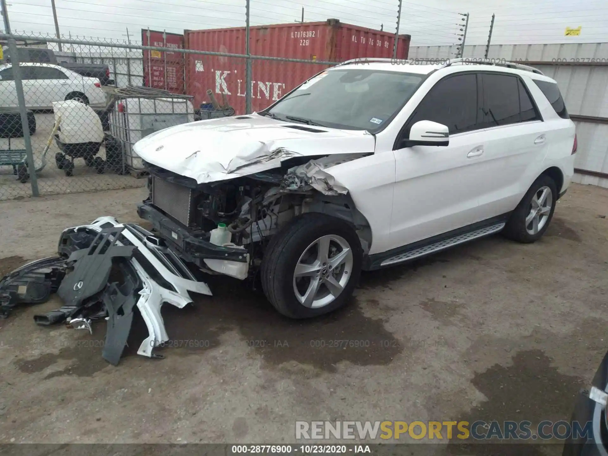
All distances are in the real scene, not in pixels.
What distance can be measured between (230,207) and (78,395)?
1.54 meters

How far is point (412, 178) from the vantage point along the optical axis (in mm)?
3645

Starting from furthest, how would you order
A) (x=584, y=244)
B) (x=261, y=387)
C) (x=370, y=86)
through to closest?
(x=584, y=244) → (x=370, y=86) → (x=261, y=387)

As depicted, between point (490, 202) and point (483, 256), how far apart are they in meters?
0.73

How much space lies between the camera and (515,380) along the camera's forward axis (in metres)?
2.96

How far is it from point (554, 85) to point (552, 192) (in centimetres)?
120

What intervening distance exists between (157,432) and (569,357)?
2.81m

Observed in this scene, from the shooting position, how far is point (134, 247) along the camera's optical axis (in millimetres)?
3301

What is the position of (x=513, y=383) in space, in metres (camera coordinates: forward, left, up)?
(2.92, -1.35, -1.00)

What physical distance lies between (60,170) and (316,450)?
694 centimetres

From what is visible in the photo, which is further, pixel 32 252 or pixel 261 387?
pixel 32 252

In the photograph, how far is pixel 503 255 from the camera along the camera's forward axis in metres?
5.00

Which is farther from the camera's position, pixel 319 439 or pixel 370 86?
pixel 370 86

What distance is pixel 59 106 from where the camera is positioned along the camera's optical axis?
6.98 metres

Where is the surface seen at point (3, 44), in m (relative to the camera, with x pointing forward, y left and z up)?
(6.66, 4.41, 2.69)

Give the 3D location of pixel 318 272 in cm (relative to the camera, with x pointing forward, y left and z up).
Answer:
(333, -10, -33)

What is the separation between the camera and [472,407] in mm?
2689

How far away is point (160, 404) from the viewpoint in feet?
8.40

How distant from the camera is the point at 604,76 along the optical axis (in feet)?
27.8

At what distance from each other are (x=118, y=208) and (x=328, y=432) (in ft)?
14.6

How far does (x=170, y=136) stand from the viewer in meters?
3.67

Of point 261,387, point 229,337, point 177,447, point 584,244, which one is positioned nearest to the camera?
point 177,447
